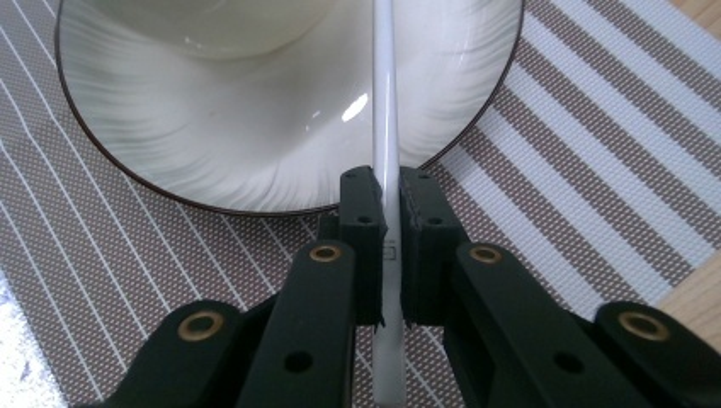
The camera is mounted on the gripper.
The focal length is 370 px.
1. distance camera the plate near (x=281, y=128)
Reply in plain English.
The distance between the camera and the plate near (x=281, y=128) comes out to 15.5 centimetres.
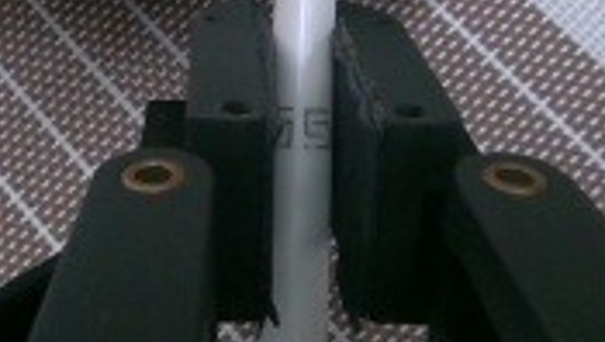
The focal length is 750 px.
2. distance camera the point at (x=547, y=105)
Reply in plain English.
The distance between the camera and the point at (x=547, y=105) comes out to 12.8 centimetres.
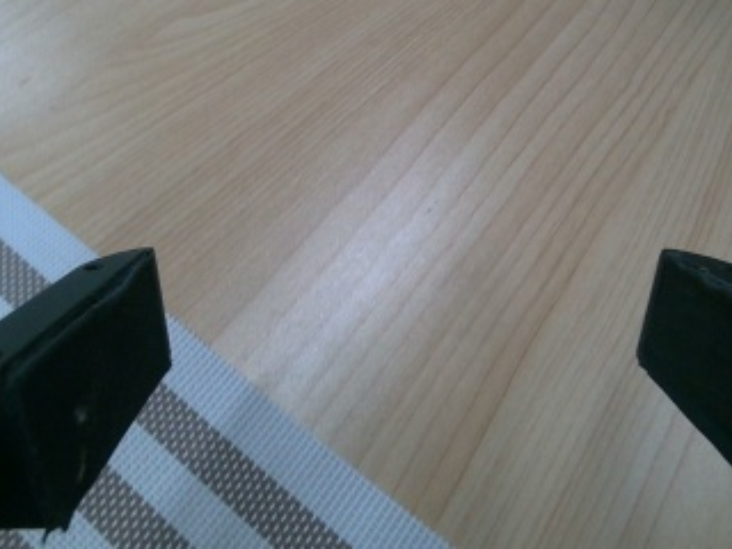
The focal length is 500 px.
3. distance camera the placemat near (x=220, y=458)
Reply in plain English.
The distance between the camera and the placemat near (x=220, y=458) comes out to 12.6 centimetres.
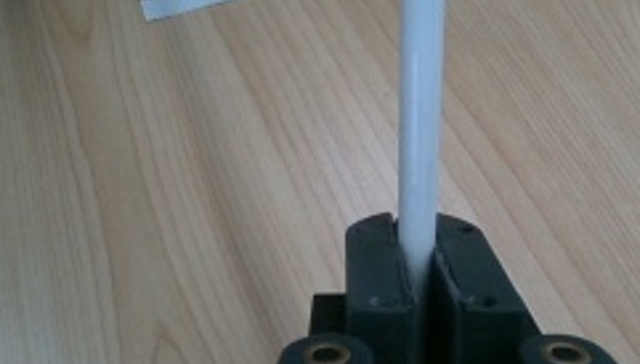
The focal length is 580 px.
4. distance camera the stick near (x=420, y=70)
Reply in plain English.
The distance between the camera and the stick near (x=420, y=70) comes out to 8.3 centimetres.
